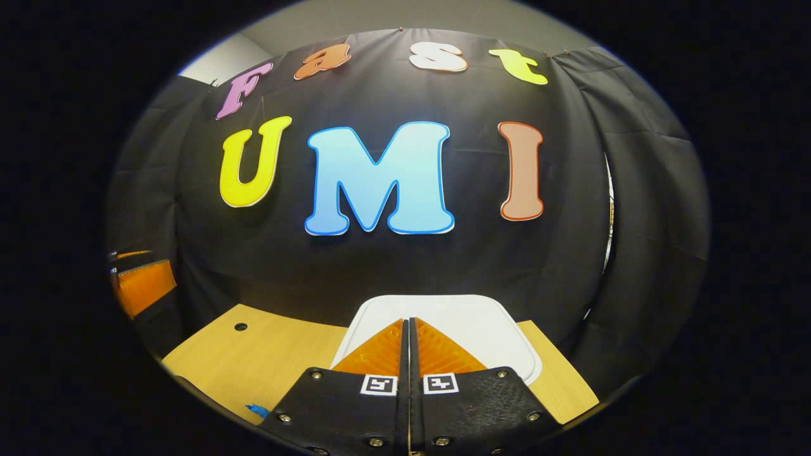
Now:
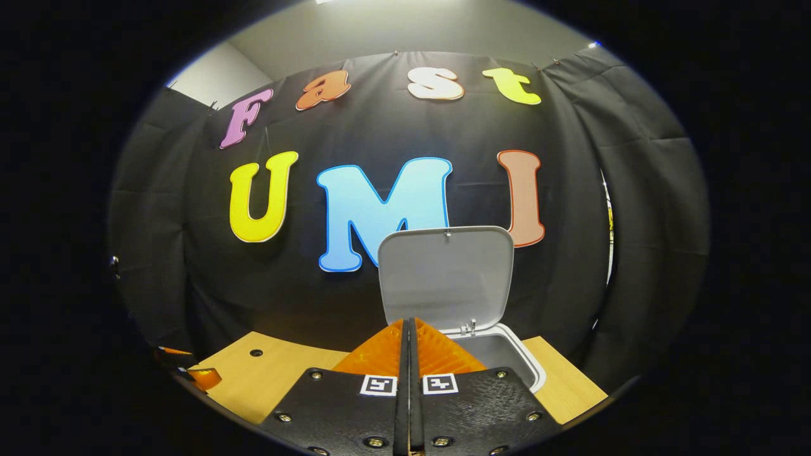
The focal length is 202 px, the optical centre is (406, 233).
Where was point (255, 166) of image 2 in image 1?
[247, 132]
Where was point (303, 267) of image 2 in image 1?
[289, 232]
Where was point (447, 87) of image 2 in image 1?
[450, 60]
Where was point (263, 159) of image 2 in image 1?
[257, 126]
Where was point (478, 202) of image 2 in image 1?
[475, 169]
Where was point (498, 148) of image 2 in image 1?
[499, 119]
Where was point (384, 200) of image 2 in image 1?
[376, 161]
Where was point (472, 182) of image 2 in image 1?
[470, 149]
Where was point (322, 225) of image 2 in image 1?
[311, 187]
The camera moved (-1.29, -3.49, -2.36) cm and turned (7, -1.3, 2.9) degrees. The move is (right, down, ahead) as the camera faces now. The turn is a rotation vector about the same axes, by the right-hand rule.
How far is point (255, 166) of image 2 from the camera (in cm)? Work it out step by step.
In image 1: (247, 132)
Lens distortion: too large to triangulate
Depth ≈ 48.1 cm
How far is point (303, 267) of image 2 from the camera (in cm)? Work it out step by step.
In image 1: (289, 232)
Lens distortion: too large to triangulate
Depth ≈ 48.3 cm
